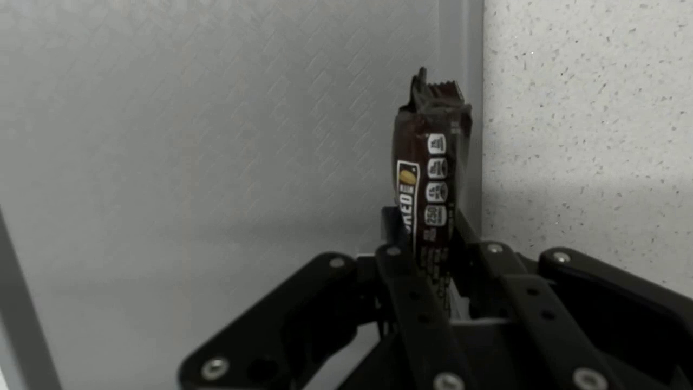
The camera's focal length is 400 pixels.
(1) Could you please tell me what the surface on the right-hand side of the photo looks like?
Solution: Pale with dark speckles
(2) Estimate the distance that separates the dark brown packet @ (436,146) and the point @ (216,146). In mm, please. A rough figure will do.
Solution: Best guess: 149 mm.
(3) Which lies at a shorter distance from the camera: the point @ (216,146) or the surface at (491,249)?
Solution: The surface at (491,249) is closest.
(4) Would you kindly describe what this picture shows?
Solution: A black robotic gripper holds a dark wrapper with white printing, above a grey textured surface beside a pale speckled one.
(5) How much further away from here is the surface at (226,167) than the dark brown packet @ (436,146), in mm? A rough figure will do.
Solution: Something like 106 mm.
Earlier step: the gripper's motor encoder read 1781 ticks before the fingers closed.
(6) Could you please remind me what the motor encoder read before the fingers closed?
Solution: 1781 ticks
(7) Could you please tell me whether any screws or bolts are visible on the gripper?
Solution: Yes, several round metal screw heads are visible on the gripper.
